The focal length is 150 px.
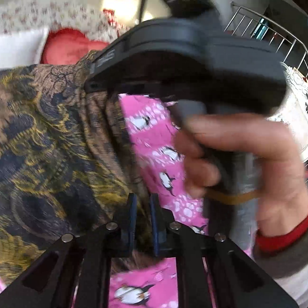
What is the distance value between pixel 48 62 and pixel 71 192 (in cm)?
63.9

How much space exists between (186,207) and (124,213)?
24.2 cm

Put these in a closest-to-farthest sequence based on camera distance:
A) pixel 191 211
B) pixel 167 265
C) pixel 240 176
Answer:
pixel 240 176, pixel 167 265, pixel 191 211

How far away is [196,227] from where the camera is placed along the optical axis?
0.276 metres

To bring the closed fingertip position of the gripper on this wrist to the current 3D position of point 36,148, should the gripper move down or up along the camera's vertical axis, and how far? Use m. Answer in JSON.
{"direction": "up", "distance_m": 0.046}

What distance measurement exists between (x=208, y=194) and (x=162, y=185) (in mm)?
186

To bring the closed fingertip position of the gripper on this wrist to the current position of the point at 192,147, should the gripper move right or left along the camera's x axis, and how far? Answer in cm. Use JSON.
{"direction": "right", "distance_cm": 3.3}

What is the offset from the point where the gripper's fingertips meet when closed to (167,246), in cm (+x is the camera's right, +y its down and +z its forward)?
(1.7, 0.6, -6.7)

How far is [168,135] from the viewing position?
399 millimetres

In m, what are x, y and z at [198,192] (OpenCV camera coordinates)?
(0.030, 0.025, 0.093)

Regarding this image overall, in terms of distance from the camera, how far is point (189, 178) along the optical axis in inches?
3.71

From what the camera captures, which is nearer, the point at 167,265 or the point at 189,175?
the point at 189,175

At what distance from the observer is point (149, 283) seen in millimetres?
137

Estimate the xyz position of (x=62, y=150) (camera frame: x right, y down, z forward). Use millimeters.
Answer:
(-92, -5, 127)

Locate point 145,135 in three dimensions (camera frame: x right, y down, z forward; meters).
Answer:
(-0.021, -0.048, 0.378)

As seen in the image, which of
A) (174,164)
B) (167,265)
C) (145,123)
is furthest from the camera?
(145,123)

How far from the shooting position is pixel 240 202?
0.077 metres

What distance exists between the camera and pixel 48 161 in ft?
0.374

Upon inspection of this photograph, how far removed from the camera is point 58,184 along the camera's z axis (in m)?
0.112

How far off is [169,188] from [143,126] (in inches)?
7.20

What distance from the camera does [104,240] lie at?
0.062 m

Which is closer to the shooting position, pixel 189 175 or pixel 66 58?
pixel 189 175

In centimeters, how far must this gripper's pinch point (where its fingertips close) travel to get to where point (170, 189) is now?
17.0

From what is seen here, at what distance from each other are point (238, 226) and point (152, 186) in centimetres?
17.9

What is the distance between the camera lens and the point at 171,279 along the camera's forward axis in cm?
15.3

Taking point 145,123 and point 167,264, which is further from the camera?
point 145,123

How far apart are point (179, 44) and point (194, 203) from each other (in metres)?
0.324
